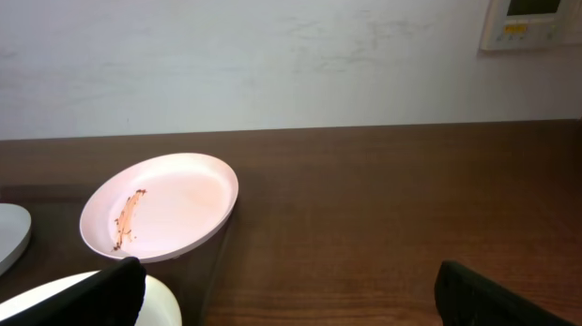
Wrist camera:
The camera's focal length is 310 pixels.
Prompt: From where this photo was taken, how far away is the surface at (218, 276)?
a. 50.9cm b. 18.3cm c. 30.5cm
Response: c

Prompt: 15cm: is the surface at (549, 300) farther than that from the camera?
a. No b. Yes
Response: b

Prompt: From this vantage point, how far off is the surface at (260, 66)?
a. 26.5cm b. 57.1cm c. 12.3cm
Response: b

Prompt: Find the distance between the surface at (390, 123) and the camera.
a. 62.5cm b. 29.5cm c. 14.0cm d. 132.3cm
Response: a

